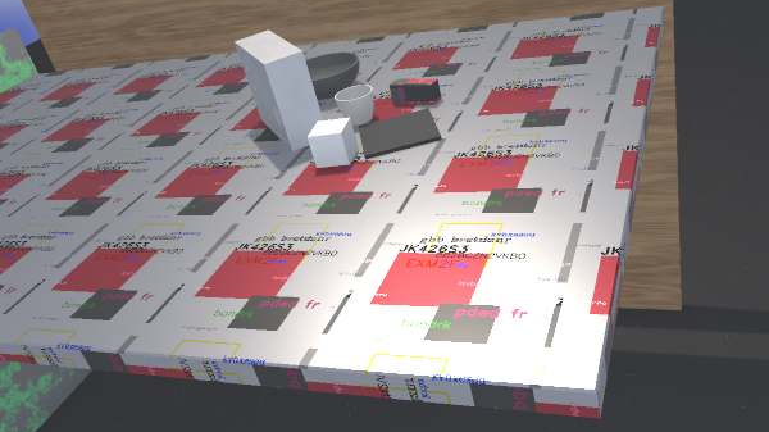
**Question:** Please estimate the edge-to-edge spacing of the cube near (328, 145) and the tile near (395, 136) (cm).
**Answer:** 0.6 cm

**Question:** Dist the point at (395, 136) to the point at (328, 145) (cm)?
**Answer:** 9.6 cm

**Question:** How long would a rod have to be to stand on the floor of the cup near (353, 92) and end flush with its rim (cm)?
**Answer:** 3.7 cm

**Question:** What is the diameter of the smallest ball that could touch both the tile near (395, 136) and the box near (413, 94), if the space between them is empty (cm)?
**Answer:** 2.0 cm

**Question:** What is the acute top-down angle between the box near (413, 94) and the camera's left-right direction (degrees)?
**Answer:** 32°

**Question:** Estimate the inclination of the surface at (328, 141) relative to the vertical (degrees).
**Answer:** 2°

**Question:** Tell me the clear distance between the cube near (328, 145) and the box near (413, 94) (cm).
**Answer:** 13.7 cm

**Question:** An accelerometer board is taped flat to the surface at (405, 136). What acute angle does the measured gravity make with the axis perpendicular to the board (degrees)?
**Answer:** 0°

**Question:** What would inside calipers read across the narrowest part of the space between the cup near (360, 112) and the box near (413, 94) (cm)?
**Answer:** 3.2 cm

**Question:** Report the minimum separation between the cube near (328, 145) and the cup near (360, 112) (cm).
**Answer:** 6.8 cm

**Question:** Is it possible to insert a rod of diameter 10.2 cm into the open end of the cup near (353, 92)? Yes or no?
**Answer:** no

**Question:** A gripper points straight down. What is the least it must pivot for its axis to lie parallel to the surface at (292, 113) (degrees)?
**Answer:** 0°

